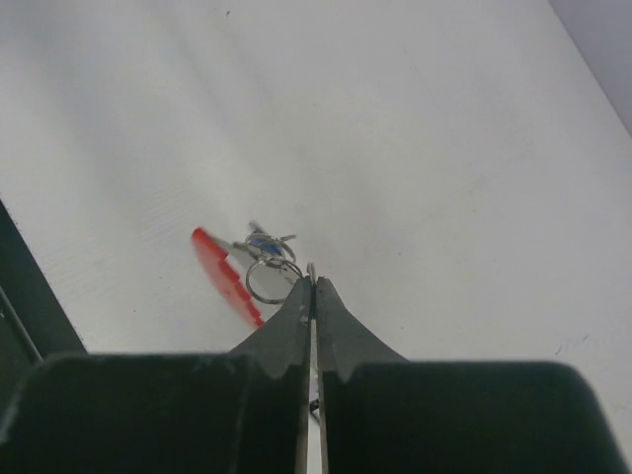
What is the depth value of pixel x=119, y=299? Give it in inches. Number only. 13.2
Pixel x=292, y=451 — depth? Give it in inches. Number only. 2.6
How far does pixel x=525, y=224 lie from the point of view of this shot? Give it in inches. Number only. 18.1
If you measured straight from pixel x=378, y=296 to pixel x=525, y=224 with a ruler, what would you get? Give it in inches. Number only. 8.3
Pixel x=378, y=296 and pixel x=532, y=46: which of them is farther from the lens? pixel x=532, y=46
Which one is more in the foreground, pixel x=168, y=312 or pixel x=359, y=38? pixel x=168, y=312
